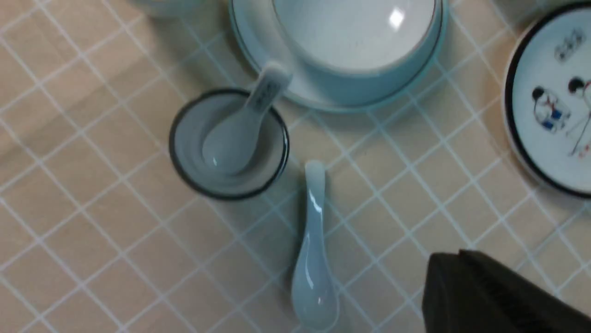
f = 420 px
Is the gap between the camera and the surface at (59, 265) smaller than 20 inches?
yes
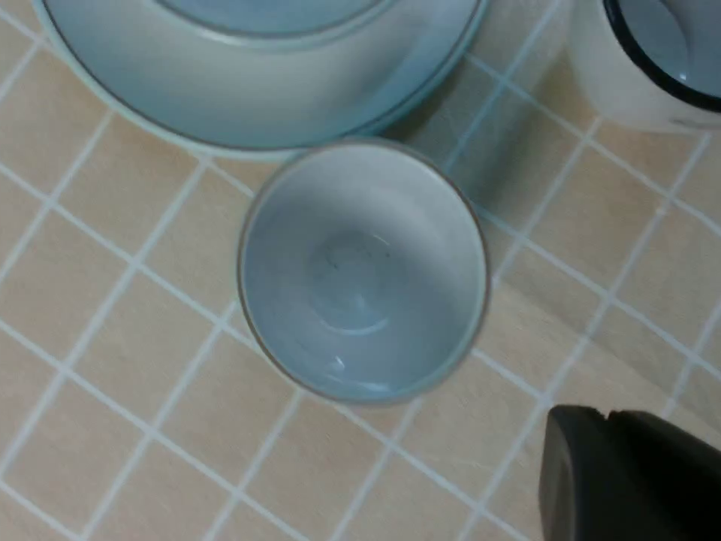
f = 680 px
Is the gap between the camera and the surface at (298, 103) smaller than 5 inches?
no
